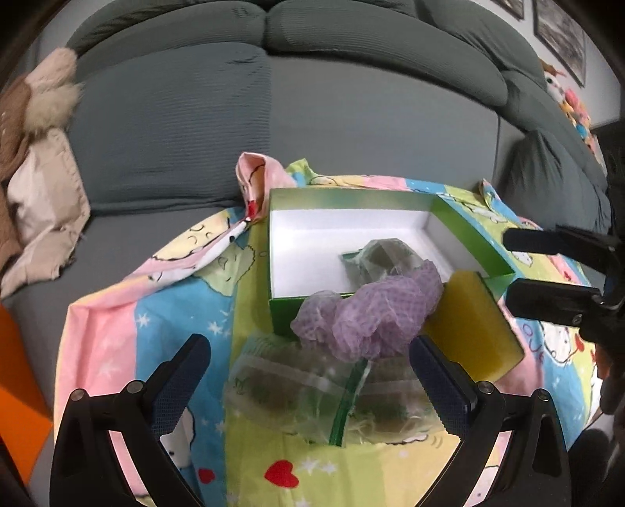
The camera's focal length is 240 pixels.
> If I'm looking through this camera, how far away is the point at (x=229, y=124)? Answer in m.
Roughly 0.341 m.
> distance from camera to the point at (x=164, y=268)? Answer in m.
Roughly 0.249 m.
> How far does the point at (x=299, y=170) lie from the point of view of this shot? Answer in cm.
Roughly 55.1 cm.
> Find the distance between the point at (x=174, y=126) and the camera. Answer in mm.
Roughly 309 mm.
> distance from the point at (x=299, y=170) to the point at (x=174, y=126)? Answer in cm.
Roughly 31.7 cm.
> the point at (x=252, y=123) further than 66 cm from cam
Nope.
